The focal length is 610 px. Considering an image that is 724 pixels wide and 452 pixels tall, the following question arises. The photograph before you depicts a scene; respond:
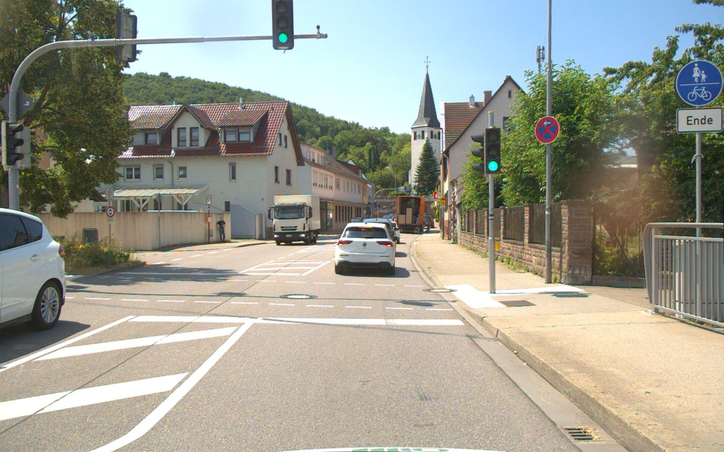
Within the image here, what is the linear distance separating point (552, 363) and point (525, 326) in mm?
2092

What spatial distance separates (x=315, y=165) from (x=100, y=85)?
49426 millimetres

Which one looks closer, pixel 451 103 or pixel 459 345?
pixel 459 345

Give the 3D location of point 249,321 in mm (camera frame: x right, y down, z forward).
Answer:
(-1767, 1416, 9077)

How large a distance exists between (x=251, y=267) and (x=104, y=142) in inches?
226

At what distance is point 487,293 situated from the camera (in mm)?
12436

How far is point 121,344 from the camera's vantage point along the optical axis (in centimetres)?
742

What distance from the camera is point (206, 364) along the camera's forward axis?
6469 millimetres

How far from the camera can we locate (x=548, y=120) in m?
13.8

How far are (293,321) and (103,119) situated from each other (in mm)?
11771

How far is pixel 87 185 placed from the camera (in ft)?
67.7

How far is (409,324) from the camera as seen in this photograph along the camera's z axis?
890 cm

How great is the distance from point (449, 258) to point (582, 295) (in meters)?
12.3

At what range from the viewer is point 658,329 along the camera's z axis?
7.76 metres

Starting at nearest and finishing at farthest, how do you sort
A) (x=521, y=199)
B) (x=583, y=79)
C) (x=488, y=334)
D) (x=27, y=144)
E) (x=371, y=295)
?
(x=488, y=334)
(x=371, y=295)
(x=27, y=144)
(x=583, y=79)
(x=521, y=199)

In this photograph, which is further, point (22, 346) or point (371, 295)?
point (371, 295)

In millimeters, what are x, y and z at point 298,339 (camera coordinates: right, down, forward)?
(-894, 1452, 7897)

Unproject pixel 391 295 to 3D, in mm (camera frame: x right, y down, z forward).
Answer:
(493, 1437, 12545)

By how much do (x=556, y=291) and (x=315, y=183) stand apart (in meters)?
55.2

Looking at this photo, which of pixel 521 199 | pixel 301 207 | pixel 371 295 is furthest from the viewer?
pixel 301 207

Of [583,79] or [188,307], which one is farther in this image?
[583,79]

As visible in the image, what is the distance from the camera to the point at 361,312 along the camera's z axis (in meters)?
10.1

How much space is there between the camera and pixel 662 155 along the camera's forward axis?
1305 cm
